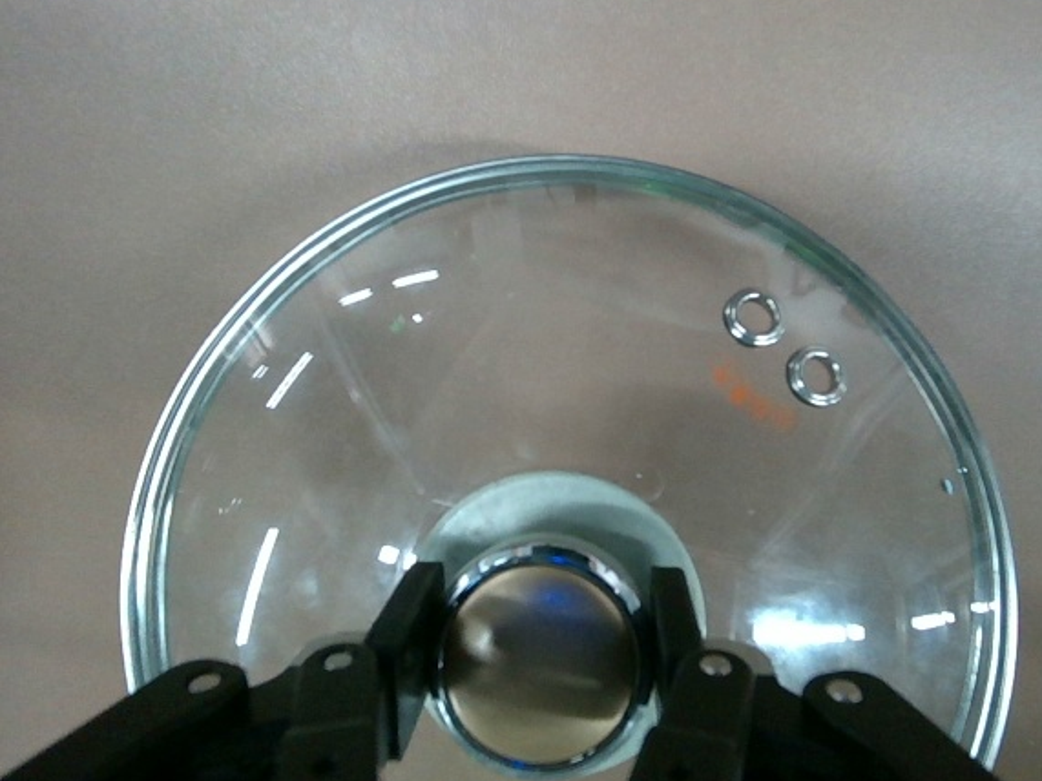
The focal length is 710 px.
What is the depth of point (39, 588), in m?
0.302
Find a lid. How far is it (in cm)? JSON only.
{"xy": [603, 360], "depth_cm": 25.3}
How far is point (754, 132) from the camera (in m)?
0.246
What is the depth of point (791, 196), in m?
0.253
